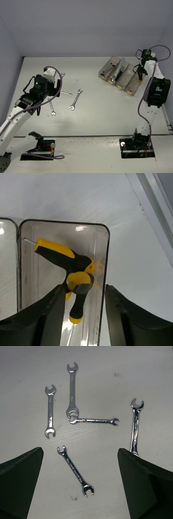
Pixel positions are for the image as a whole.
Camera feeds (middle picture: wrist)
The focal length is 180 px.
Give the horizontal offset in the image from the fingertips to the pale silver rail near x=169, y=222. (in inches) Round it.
4 to the right
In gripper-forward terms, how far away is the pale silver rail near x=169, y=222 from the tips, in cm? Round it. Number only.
11
